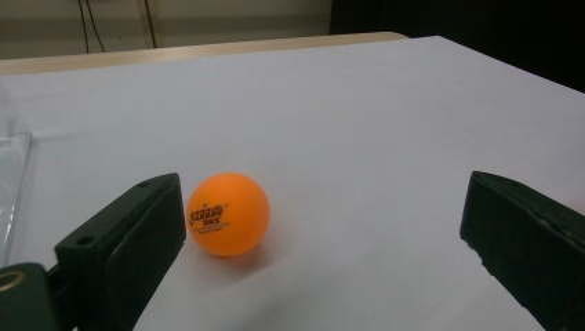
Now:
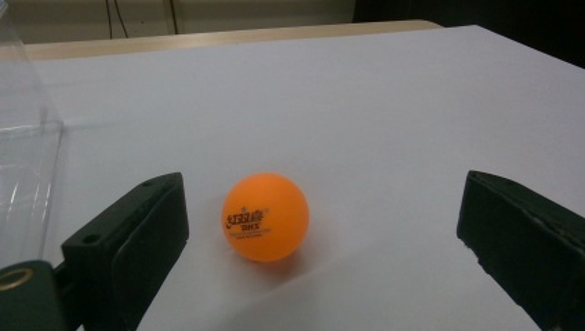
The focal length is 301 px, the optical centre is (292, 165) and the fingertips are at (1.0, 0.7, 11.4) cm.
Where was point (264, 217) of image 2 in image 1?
[223, 211]
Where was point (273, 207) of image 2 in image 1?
[233, 203]
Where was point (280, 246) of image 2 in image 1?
[240, 240]
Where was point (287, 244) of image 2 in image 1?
[247, 239]
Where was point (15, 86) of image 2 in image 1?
out of view
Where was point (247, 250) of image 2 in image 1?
[209, 244]
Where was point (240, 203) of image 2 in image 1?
[202, 200]
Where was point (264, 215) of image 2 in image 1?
[223, 210]
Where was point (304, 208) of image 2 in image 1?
[264, 205]
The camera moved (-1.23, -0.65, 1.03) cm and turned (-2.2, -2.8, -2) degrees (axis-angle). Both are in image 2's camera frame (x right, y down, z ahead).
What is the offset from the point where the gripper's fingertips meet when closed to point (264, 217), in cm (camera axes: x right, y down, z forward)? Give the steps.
In image 1: (223, 211)
Lens distortion: small
Corrected for the turn = (223, 211) rotated by (2.2, 2.8, 2) degrees = (237, 197)
Shift in x = 237 - 264 = -27 px
Pixels from centre = 237 - 292 = -55 px
Depth = (focal length × move right - pixels from centre × move ahead) / shift = (301 × (-1.23) - (-55) × 1.03) / (-27) = (-370.23 - (-56.65)) / (-27) = -313.58 / (-27) = 11.6 cm
Right of the camera = (x - centre x) × depth / focal length = (264 - 292) × 11.6 / 301 = -1.1 cm
Down from the camera = (y - centre y) × depth / focal length = (217 - 165) × 11.6 / 301 = 2.0 cm
Offset = (right, down, depth) - fingertips = (-1.1, 2.0, 11.6) - (1.0, 0.7, 11.4) = (-2.1, 1.3, 0.2) cm
Between the fingers? maybe
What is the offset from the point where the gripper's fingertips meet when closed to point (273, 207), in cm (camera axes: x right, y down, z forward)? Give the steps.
In image 1: (233, 203)
Lens distortion: small
Corrected for the turn = (233, 203) rotated by (2.2, 2.8, 2) degrees = (247, 189)
Shift in x = 247 - 273 = -26 px
Pixels from centre = 247 - 292 = -45 px
Depth = (focal length × move right - pixels from centre × move ahead) / shift = (301 × (-1.23) - (-45) × 1.03) / (-26) = (-370.23 - (-46.35)) / (-26) = -323.88 / (-26) = 12.5 cm
Right of the camera = (x - centre x) × depth / focal length = (273 - 292) × 12.5 / 301 = -0.8 cm
Down from the camera = (y - centre y) × depth / focal length = (207 - 165) × 12.5 / 301 = 1.7 cm
Offset = (right, down, depth) - fingertips = (-0.8, 1.7, 12.5) - (1.0, 0.7, 11.4) = (-1.8, 1.0, 1.1) cm
Between the fingers? maybe
